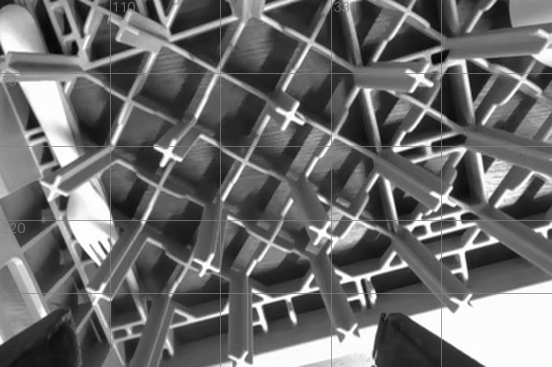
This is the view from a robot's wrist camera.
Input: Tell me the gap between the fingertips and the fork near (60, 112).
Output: About 18.9 cm.
